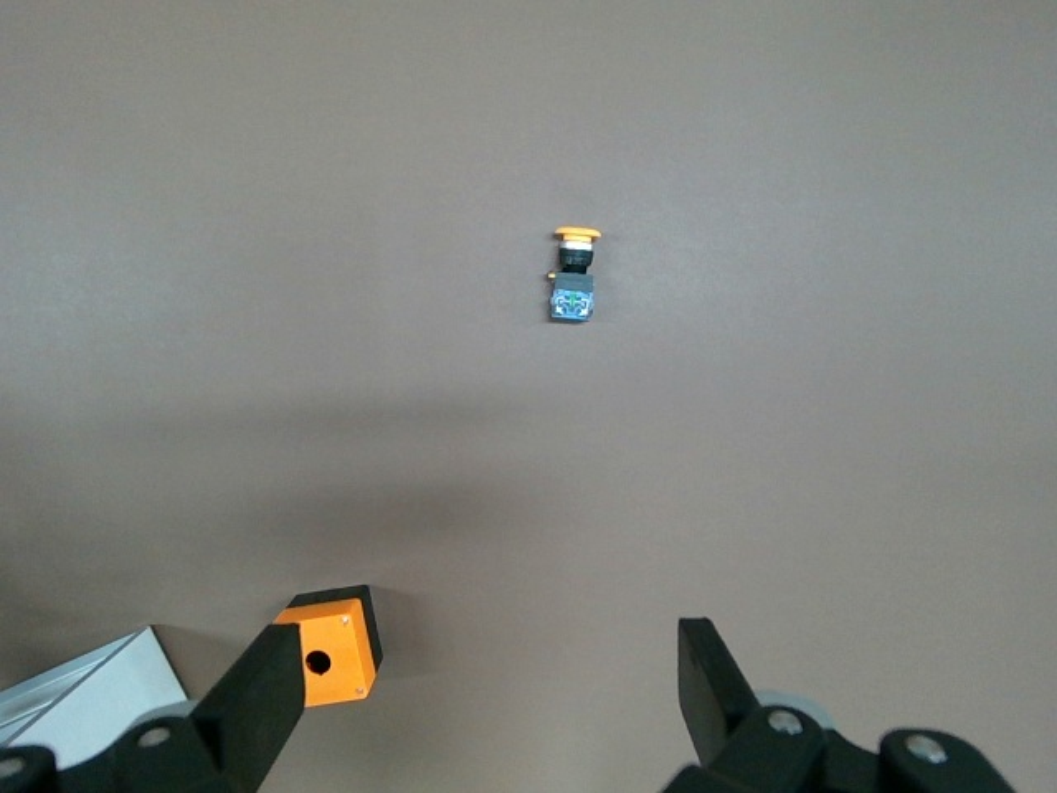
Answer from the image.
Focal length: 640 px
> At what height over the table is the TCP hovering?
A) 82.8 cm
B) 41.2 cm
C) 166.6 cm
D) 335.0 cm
B) 41.2 cm
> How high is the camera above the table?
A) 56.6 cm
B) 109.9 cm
A) 56.6 cm
